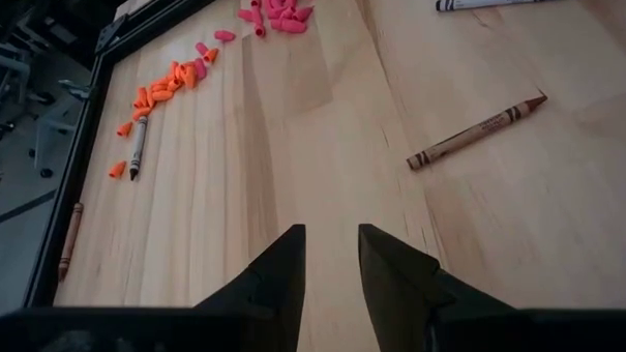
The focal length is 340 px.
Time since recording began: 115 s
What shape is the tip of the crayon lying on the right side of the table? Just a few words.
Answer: Tapered to a point
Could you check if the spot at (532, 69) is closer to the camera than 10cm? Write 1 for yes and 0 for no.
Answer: 0
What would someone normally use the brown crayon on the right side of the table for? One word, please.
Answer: Coloring
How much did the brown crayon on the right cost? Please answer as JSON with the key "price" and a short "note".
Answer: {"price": null, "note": "The price can't be told from the photo."}
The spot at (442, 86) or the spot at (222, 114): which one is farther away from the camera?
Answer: the spot at (222, 114)
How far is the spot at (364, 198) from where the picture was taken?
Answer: roughly 23.8cm
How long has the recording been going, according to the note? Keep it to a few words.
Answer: 115 seconds
